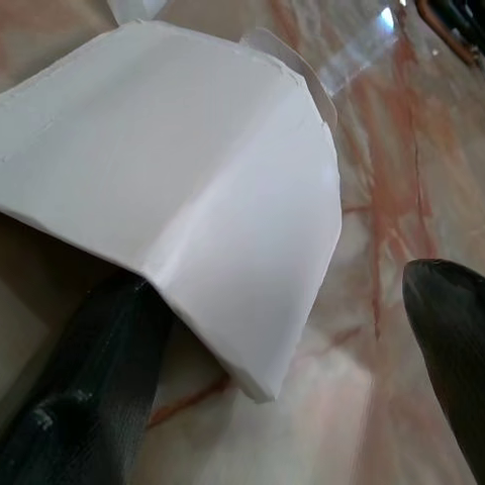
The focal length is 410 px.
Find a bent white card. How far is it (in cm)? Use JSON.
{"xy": [186, 192], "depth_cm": 9.0}
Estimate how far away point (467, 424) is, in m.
0.074
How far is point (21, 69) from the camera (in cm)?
11.3
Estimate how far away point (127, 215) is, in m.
0.081
